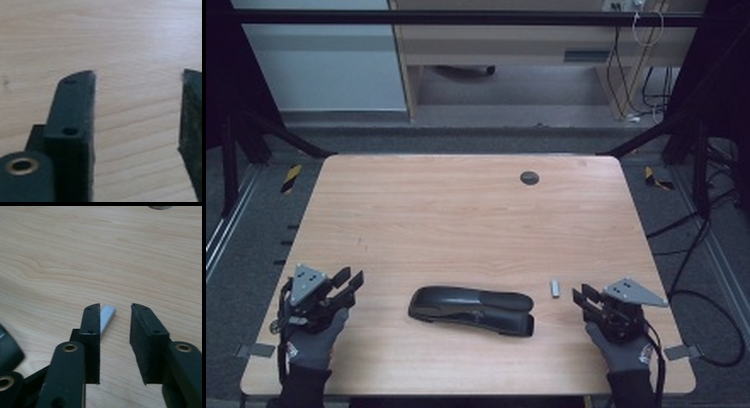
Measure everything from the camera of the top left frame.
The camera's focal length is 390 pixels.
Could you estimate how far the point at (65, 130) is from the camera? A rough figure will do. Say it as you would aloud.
Eight centimetres
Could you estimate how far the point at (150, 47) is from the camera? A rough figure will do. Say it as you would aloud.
Twenty-eight centimetres
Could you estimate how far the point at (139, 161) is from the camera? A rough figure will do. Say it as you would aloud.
Twenty-one centimetres
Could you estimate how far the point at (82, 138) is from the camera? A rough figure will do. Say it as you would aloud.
Eight centimetres
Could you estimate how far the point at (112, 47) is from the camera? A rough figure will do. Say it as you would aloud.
Twenty-seven centimetres
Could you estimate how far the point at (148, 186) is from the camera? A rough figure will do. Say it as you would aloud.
Twenty centimetres
